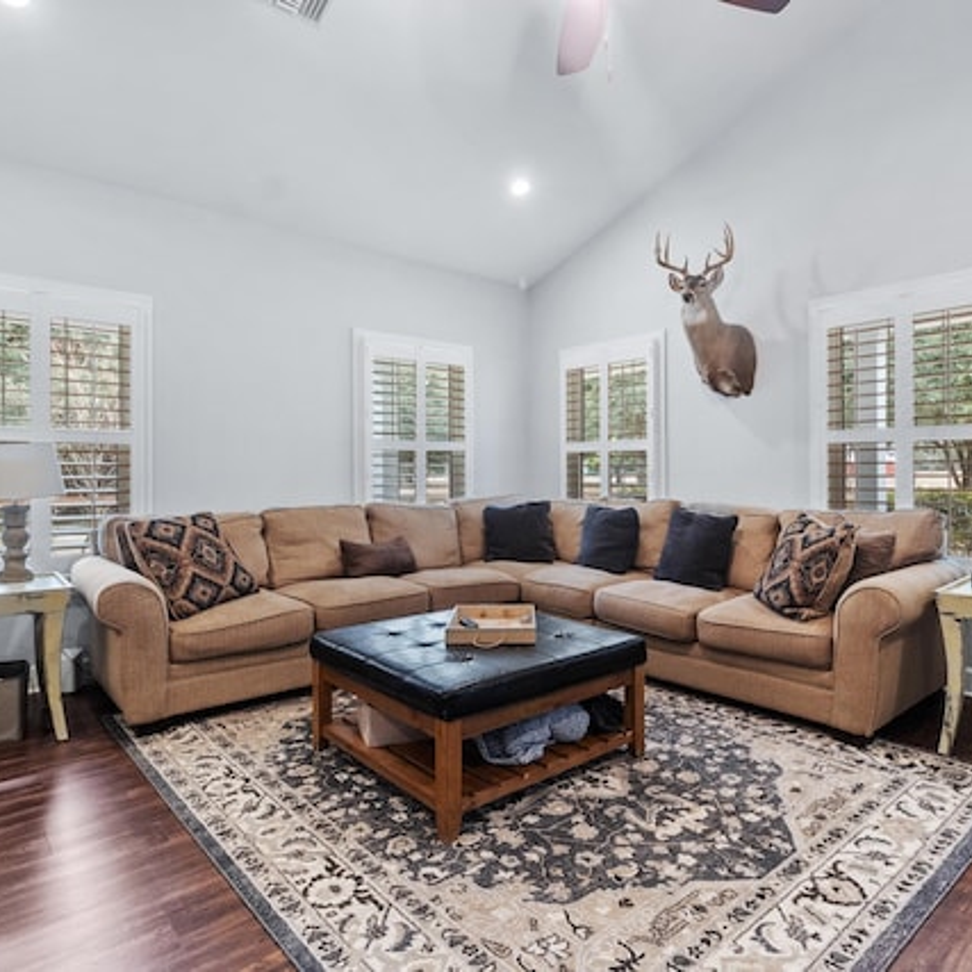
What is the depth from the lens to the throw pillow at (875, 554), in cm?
325.6
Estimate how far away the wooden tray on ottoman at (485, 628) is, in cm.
262.7
